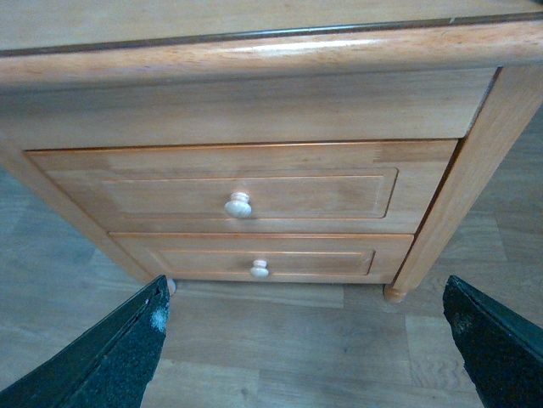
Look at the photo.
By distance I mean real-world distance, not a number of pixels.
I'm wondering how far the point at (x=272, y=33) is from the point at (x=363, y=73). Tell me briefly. approx 6 centimeters
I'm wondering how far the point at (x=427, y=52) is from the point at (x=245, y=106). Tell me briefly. approx 12 centimeters
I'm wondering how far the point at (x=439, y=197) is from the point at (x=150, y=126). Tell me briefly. approx 26 centimeters
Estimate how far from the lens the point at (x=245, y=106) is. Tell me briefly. Roughly 24 centimeters.
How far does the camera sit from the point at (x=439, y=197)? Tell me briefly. The camera is 31 centimeters from the point at (x=439, y=197).
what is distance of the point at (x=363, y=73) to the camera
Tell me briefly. Estimated at 20 centimeters.
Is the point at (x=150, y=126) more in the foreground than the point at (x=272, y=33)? No
